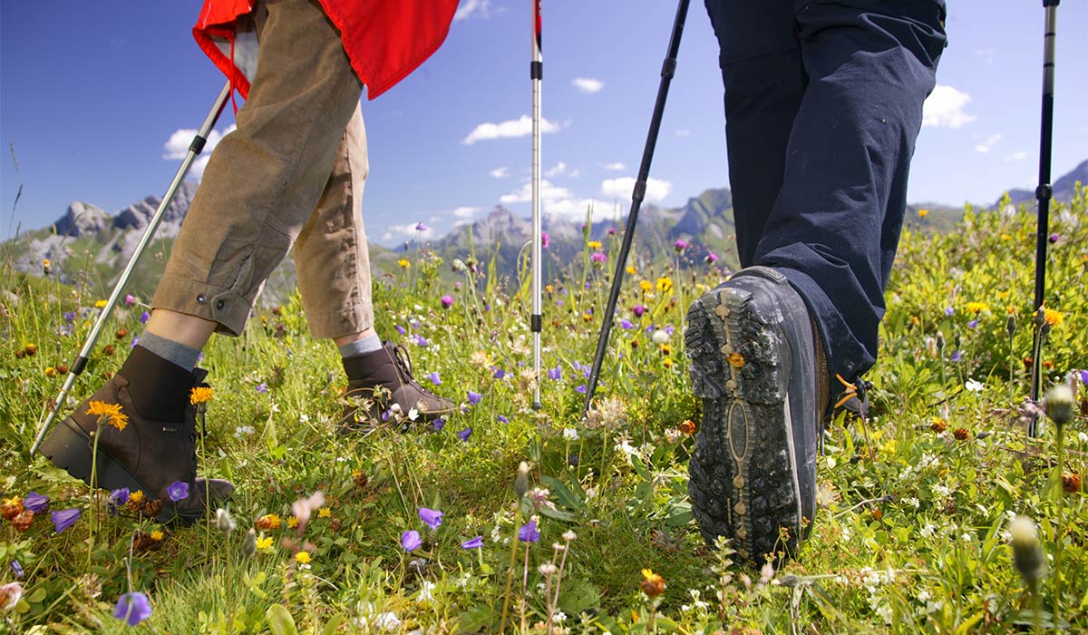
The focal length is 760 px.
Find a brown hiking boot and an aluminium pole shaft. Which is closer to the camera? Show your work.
Brown hiking boot: at (141, 438), depth: about 93.2 cm
Aluminium pole shaft: at (131, 264), depth: about 116.6 cm
Depths: 93.2 < 116.6
Answer: brown hiking boot
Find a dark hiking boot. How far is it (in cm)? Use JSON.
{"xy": [756, 415], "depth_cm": 72.4}
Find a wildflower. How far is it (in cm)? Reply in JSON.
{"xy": [1026, 548], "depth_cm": 46.0}
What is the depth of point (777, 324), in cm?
71.4
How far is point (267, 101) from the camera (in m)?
0.941
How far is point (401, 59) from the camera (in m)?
1.013
